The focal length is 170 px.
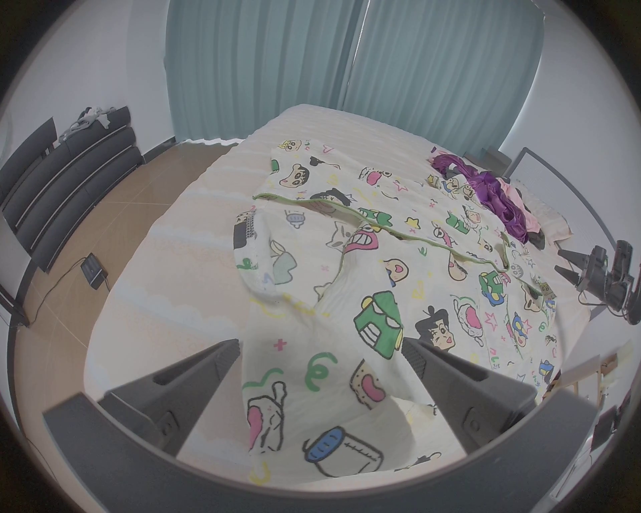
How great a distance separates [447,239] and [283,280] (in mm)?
216

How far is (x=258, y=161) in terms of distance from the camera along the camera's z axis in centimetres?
26.8

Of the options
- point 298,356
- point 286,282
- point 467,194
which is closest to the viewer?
point 298,356

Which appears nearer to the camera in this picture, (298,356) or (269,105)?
(298,356)

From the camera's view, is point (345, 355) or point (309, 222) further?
point (309, 222)

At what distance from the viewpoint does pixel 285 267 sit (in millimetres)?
139

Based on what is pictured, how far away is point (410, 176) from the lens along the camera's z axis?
1.109 feet

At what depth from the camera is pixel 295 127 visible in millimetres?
442

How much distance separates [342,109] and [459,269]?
1.503 metres

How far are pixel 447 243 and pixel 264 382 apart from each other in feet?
0.809

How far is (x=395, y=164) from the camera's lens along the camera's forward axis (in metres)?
0.369

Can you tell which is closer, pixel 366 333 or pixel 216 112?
pixel 366 333

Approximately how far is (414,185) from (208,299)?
13.50 inches

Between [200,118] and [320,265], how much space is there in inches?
77.57

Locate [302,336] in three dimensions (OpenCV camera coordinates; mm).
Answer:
(-10, 50, 101)

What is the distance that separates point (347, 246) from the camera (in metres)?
0.161

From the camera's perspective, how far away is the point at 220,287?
120 millimetres

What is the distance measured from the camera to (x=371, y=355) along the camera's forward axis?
0.096m

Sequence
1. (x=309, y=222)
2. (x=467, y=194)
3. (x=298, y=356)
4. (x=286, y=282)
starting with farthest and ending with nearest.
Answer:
(x=467, y=194), (x=309, y=222), (x=286, y=282), (x=298, y=356)

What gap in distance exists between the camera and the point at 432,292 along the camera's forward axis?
14.3 centimetres

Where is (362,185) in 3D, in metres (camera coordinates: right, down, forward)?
(0.064, -0.107, 0.243)

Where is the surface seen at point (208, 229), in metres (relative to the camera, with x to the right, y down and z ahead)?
(-0.115, -0.028, 0.159)

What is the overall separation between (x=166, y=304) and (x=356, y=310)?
144 mm
